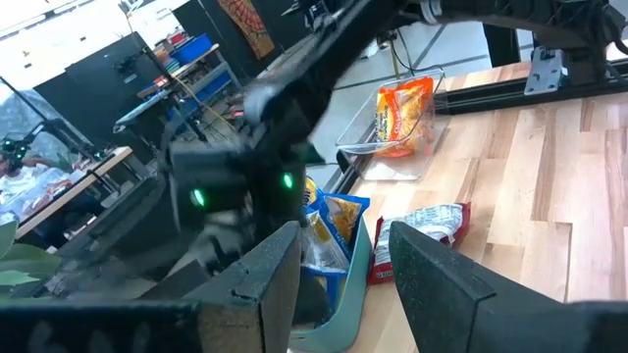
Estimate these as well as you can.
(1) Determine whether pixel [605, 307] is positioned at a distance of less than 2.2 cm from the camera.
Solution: No.
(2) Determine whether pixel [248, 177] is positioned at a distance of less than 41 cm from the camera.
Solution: Yes.
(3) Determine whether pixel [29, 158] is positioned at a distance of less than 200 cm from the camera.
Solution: No.
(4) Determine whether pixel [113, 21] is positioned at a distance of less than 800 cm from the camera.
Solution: Yes.
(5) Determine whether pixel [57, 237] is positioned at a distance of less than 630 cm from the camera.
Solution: Yes.
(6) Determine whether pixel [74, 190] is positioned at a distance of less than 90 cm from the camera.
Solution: No.
